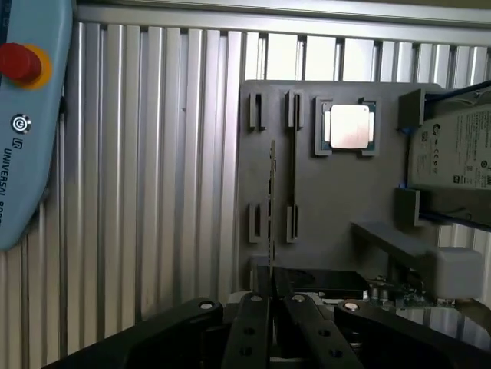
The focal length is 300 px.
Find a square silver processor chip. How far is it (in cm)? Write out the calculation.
Location: (348, 123)
Endpoints: (324, 126), (373, 126)
Size in the image = 373 - 324 = 49 px
Actual size: about 4.8 cm
Depth = focal length * actual size / size in the image = 300 * 4.8 / 49 = 29.4 cm
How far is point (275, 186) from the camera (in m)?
0.308
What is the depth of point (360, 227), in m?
0.295
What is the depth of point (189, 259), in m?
0.319
